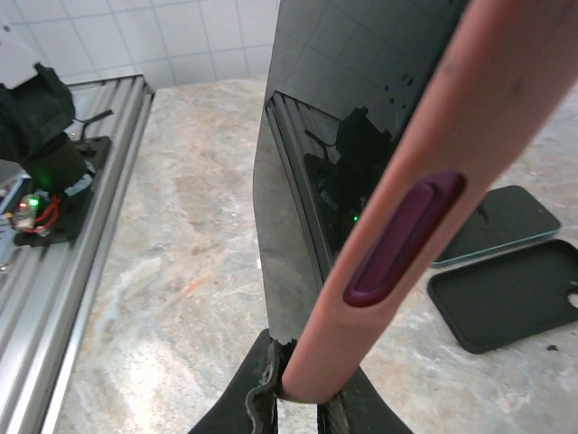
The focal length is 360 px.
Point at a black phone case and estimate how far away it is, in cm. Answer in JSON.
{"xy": [504, 298], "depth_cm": 30.4}
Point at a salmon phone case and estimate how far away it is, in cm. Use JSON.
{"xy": [507, 70], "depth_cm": 3.5}
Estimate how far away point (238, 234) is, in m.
0.381
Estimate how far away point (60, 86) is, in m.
0.379
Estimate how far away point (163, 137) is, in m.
0.523
